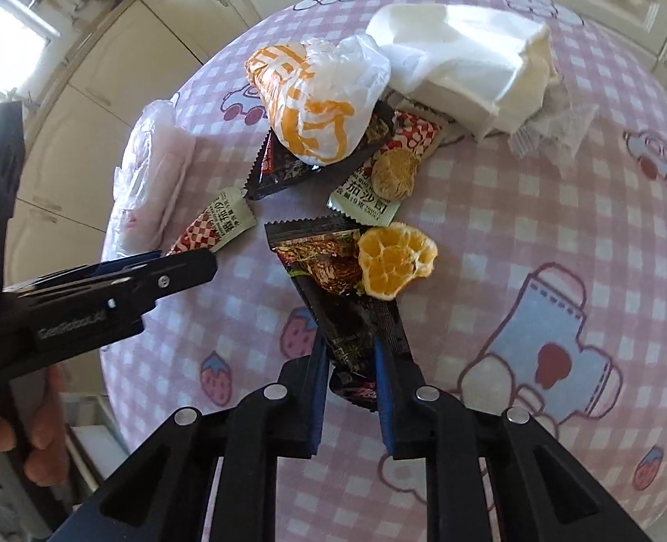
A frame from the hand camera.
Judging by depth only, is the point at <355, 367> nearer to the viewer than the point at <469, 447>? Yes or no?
No
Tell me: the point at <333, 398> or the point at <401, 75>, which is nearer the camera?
point at <401, 75>
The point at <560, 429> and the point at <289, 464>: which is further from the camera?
point at <289, 464>
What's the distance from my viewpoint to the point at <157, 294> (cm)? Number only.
11.6
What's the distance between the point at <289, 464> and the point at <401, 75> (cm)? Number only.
20.6
